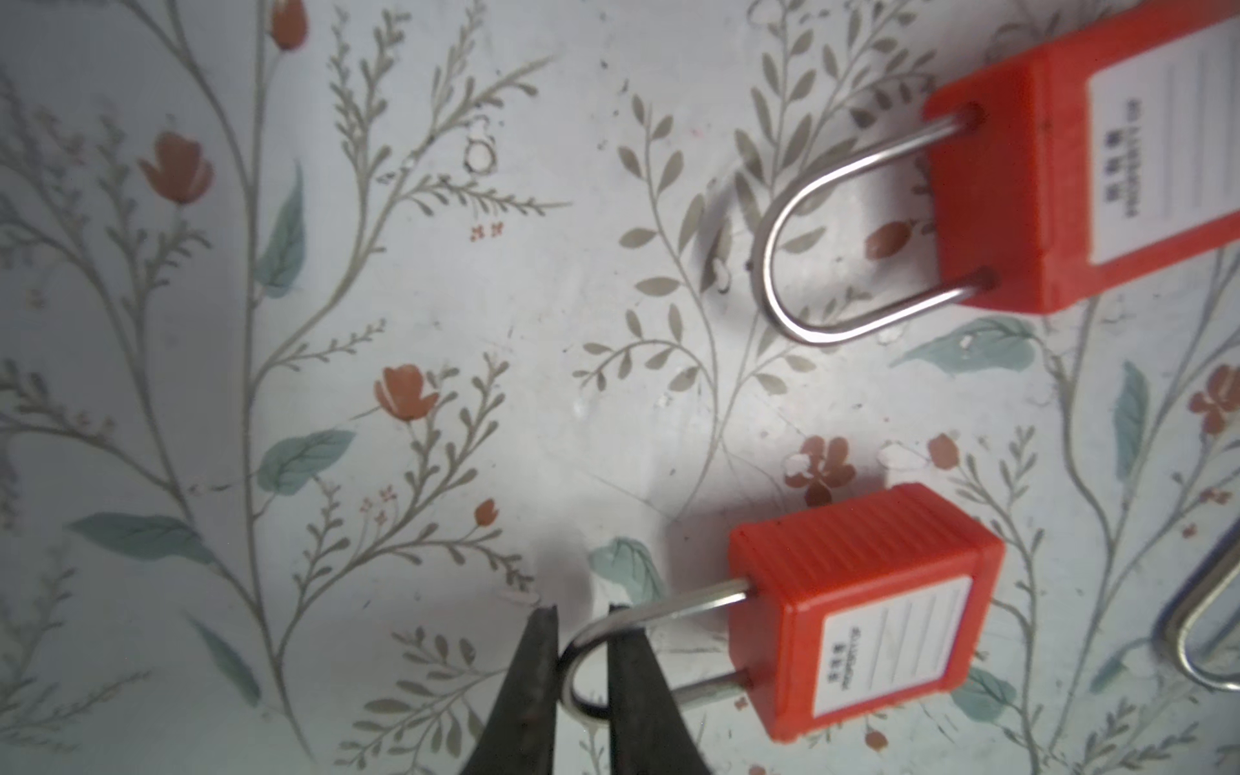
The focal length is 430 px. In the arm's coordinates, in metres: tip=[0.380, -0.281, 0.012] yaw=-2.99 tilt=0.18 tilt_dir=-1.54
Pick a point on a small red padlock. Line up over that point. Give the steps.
Small red padlock: pixel (867, 610)
Spot straight below the gripper: (578, 594)
Offset right in the picture ≈ 0.051 m
Offset up in the picture ≈ 0.015 m, ignoring height (the point only appears below the landing spot because of the viewpoint)
Picture right, in the arm's axes = (cos(yaw), sin(yaw)) = (cos(-2.99), sin(-2.99)) = (-0.989, -0.151)
Picture up, in the arm's axes = (-sin(yaw), cos(yaw)) = (0.151, -0.989)
Move = offset right × picture right + offset up × picture up = 0.051 × (-0.989, -0.151) + 0.015 × (0.151, -0.989) = (-0.048, -0.023) m
Target = tip + move = (0.380, -0.281) + (-0.048, -0.023) = (0.332, -0.304) m
Distance to move = √((-0.048)² + (-0.023)²) = 0.053 m
Lined up before the move (within 0.02 m)? 0.053 ≥ 0.02, so no
